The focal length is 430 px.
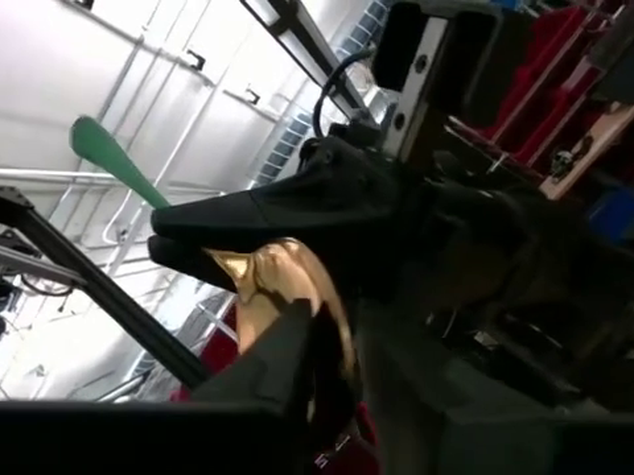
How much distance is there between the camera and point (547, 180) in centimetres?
287.8

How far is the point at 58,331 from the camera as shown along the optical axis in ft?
10.85

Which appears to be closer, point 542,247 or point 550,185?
point 542,247

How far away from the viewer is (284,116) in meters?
4.34

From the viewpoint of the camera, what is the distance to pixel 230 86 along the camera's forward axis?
3.43 m

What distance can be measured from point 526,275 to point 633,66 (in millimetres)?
2941

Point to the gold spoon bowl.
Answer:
[281,285]

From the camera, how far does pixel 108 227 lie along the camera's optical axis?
3.26 m

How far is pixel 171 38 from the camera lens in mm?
2660

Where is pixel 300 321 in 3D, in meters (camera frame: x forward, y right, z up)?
(0.089, -0.004, -0.017)

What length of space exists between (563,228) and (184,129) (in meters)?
3.43

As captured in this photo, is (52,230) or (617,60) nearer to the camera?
(52,230)

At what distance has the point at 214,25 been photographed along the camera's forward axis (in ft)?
9.49

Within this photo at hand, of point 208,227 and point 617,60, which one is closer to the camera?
point 208,227

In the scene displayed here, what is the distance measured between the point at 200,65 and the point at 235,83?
0.52 metres

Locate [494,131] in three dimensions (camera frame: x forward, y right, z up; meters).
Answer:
(3.409, 1.381, 0.831)

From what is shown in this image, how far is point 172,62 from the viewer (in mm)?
2786

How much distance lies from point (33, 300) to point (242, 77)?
232.5 cm
